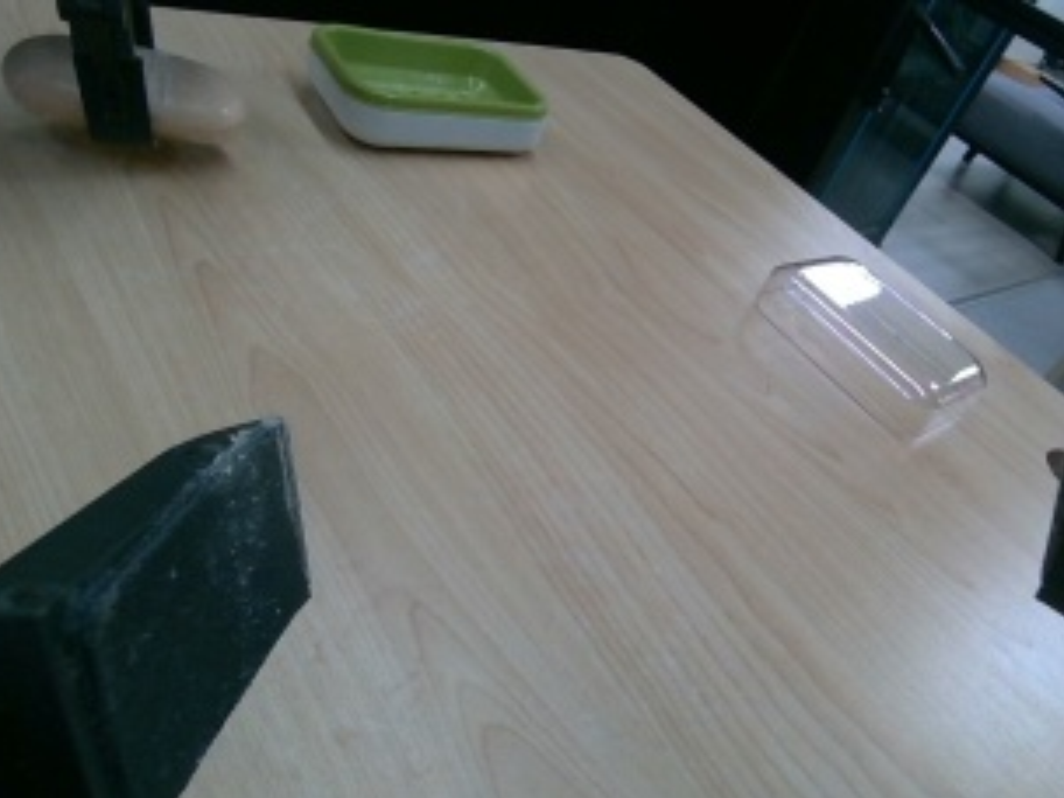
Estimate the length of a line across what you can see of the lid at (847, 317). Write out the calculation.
True size ≈ 13.2 cm
Edge pixels: (786, 262), (950, 411)
Size in pixels = √((950 - 786)² + (411 - 262)²) = 222 px
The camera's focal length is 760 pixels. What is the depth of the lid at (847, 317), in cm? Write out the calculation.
Depth = focal length × true size / size in pixels = 760 × 13.2 / 222 = 45.2 cm
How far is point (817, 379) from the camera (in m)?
0.423
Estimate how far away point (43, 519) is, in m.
0.220
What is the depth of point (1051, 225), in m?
3.094
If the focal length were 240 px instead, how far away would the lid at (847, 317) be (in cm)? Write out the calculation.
Depth = focal length × true size / size in pixels = 240 × 13.2 / 222 = 14.3 cm
